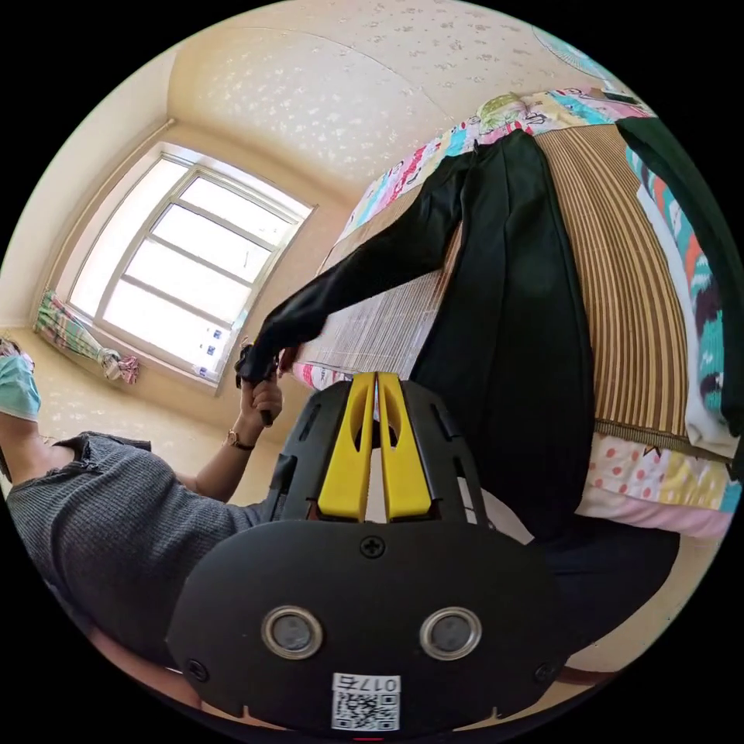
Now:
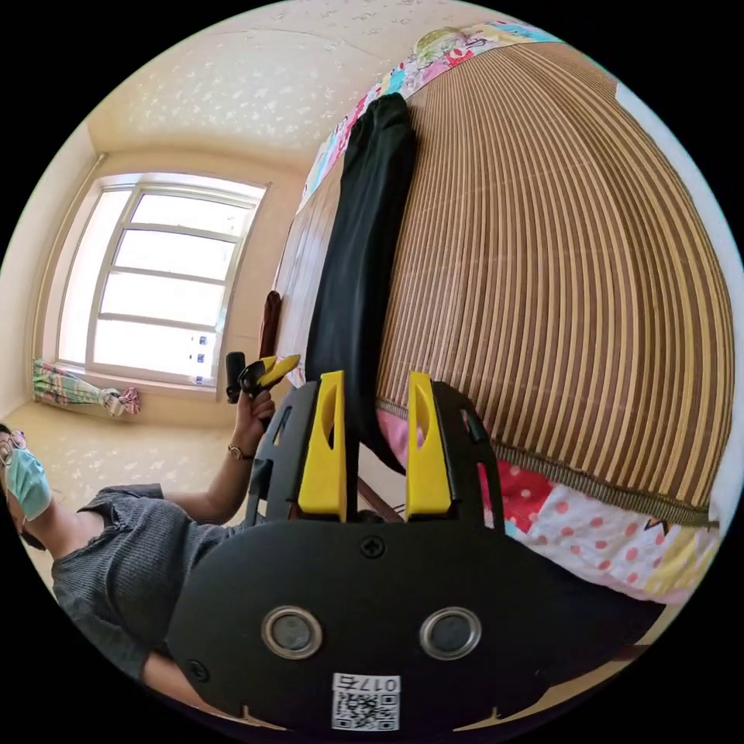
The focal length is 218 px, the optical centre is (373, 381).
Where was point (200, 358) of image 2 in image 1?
[210, 350]
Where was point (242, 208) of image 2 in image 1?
[285, 222]
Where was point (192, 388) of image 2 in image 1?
[194, 377]
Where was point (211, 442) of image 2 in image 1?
[200, 435]
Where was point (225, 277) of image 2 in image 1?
[254, 281]
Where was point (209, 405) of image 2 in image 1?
[206, 398]
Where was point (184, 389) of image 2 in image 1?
[185, 375]
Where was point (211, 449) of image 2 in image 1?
[200, 441]
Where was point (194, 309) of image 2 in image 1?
[217, 302]
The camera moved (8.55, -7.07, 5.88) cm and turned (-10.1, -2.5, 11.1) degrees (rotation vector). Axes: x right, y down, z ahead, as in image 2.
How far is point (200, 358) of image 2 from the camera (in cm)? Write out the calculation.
Match in image 1: (210, 350)
Lens distortion: too large to triangulate
Estimated depth ~ 144.6 cm
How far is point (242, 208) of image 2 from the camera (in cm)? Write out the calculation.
Match in image 1: (285, 222)
Lens distortion: too large to triangulate
Estimated depth ~ 133.9 cm
